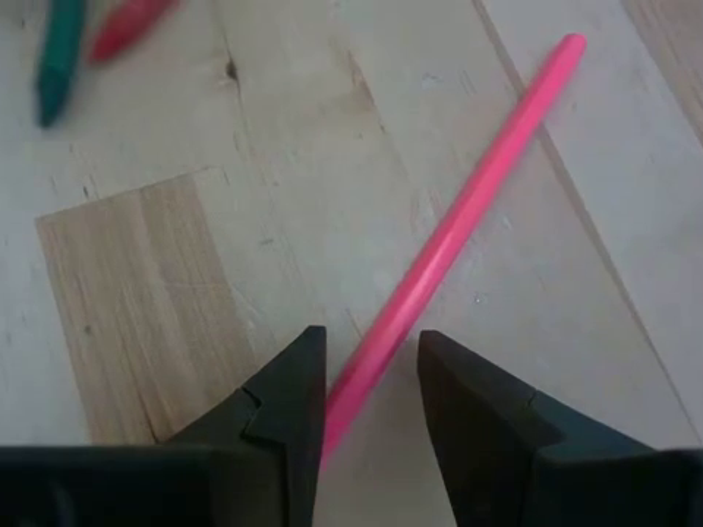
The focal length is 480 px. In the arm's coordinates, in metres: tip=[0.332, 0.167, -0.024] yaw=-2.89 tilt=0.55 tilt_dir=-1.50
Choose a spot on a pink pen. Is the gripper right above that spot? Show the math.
Pink pen: at (363, 384)
Going straight down, the gripper lands at: (374, 348)
Error right in the image: about -0.004 m
Error up in the image: about -0.007 m
Image right, in the arm's axes = (cos(yaw), sin(yaw)) = (cos(-2.89), sin(-2.89)) = (-0.969, -0.249)
Image up, in the arm's axes = (-sin(yaw), cos(yaw)) = (0.249, -0.969)
Move = error right * image right + error up * image up = -0.004 * (-0.969, -0.249) + (-0.007) * (0.249, -0.969) = (0.002, 0.008) m
New position = tip + move = (0.332, 0.167) + (0.002, 0.008) = (0.334, 0.175) m
Length of the move = sqrt(0.002^2 + 0.008^2) = 0.008 m
Lined up (within 0.02 m)? 0.008 < 0.02, so yes
